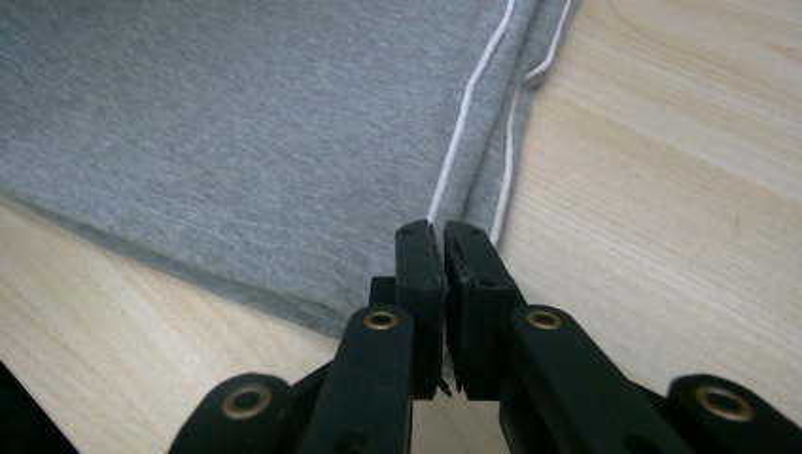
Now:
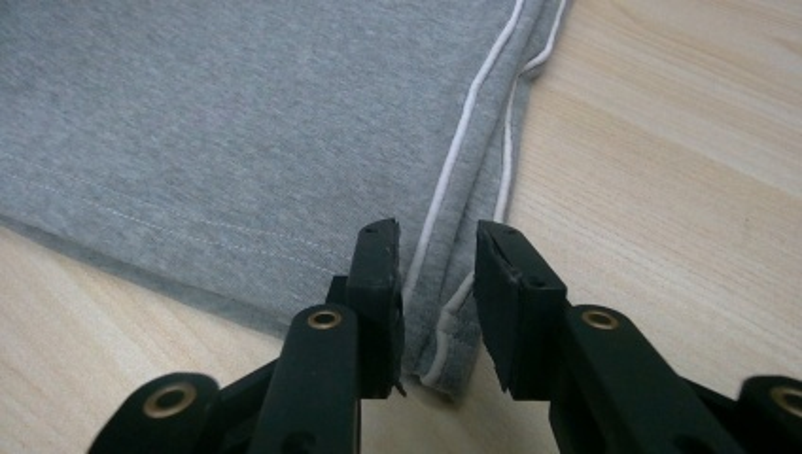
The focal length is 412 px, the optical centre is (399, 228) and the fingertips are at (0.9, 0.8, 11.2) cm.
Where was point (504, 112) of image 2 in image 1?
[504, 116]
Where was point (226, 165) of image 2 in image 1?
[252, 169]
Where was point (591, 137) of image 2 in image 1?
[590, 141]
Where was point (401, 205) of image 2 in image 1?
[410, 200]
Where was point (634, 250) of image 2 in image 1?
[629, 247]
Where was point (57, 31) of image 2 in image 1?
[102, 49]
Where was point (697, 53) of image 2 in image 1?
[694, 61]
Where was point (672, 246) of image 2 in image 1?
[665, 243]
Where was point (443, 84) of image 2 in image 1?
[450, 88]
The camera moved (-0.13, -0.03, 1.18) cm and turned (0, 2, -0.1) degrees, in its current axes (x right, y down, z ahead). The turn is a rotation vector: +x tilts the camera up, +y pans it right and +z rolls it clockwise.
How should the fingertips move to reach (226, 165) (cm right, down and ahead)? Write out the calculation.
Same point in image 1: (252, 169)
Lens distortion: small
Without the rotation = (252, 169) rotated by (0, -2, 0.1) degrees = (236, 168)
Disparity in x = 236 − 226 = 10 px
Pixels from centre = 236 − 399 = -163 px
Depth = (focal length × move right − pixels from centre × move ahead) ÷ disparity = (412 × (-0.13) − (-163) × 1.18) ÷ 10 = (-53.56 − (-192.34)) ÷ 10 = 138.78 ÷ 10 = 13.9 cm
Right of the camera = (x − centre x) × depth ÷ focal length = (226 − 399) × 13.9 ÷ 412 = -5.8 cm
Down from the camera = (y − centre y) × depth ÷ focal length = (165 − 228) × 13.9 ÷ 412 = -2.1 cm
From the fingertips = (right, down, depth) − fingertips = (-5.8, -2.1, 13.9) − (0.9, 0.8, 11.2) = (-6.7, -2.9, 2.7) cm
If I closed now, would that point be between the fingertips? no
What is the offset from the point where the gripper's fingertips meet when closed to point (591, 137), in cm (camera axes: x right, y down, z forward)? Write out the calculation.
Same point in image 1: (590, 141)
Lens distortion: small
Without the rotation = (590, 141) rotated by (0, -2, 0.1) degrees = (573, 143)
Disparity in x = 573 − 591 = -18 px
Pixels from centre = 573 − 399 = 174 px
Depth = (focal length × move right − pixels from centre × move ahead) ÷ disparity = (412 × (-0.13) − 174 × 1.18) ÷ (-18) = (-53.56 − 205.32) ÷ (-18) = -258.88 ÷ (-18) = 14.4 cm
Right of the camera = (x − centre x) × depth ÷ focal length = (591 − 399) × 14.4 ÷ 412 = 6.7 cm
Down from the camera = (y − centre y) × depth ÷ focal length = (137 − 228) × 14.4 ÷ 412 = -3.2 cm
From the fingertips = (right, down, depth) − fingertips = (6.7, -3.2, 14.4) − (0.9, 0.8, 11.2) = (5.8, -4.0, 3.2) cm
If I closed now, would that point be between the fingertips? no
